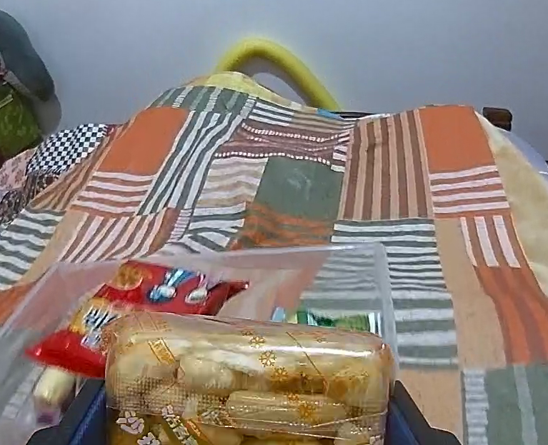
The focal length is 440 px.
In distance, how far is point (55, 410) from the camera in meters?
0.233

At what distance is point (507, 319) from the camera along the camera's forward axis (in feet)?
0.940

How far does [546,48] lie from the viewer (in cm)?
132.4

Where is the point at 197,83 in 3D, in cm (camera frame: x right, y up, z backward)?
(-15.3, 29.2, -88.0)

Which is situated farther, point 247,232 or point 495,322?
point 247,232

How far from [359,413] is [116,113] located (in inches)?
71.36

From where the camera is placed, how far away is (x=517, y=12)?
4.193ft

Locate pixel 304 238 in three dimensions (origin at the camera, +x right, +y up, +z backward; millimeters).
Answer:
(36, -18, -525)

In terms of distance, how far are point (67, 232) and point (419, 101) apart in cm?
134.5

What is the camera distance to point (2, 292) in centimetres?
44.5

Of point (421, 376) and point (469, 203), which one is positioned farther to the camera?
point (469, 203)

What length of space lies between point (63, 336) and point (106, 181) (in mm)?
510

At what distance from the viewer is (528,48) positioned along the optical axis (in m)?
1.343

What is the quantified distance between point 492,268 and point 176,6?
4.736ft

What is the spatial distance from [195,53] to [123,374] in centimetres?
161.0

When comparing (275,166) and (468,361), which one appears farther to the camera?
(275,166)

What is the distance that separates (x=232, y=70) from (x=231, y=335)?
1.560 metres

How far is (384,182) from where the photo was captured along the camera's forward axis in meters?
0.604

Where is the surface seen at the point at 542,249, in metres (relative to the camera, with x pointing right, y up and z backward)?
(0.308, -0.021, -0.439)

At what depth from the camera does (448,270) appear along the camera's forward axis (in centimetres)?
41.5

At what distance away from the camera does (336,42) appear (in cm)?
146.6

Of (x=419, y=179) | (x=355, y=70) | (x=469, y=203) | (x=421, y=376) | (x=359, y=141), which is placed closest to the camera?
(x=421, y=376)

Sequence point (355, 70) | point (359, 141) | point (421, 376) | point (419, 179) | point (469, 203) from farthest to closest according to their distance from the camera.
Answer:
point (355, 70)
point (359, 141)
point (419, 179)
point (469, 203)
point (421, 376)
